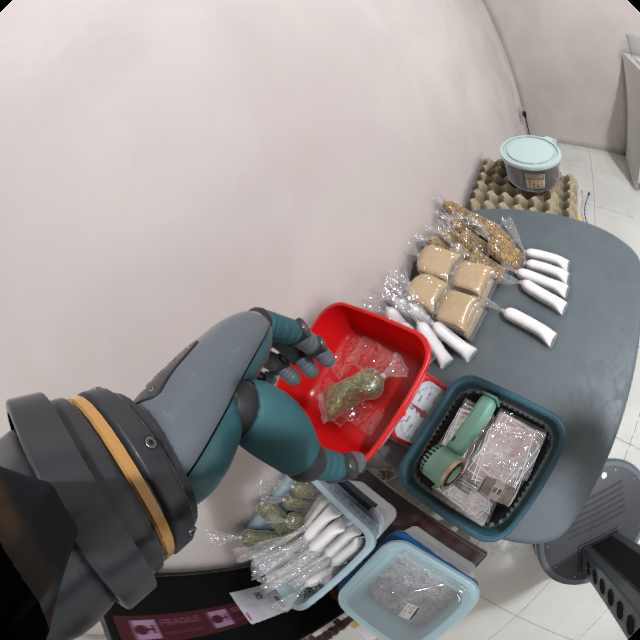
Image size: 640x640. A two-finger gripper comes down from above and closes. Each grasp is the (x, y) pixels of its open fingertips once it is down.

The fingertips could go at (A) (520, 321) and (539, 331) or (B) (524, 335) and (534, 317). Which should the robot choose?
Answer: B

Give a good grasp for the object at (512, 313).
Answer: [[519, 333], [528, 313]]

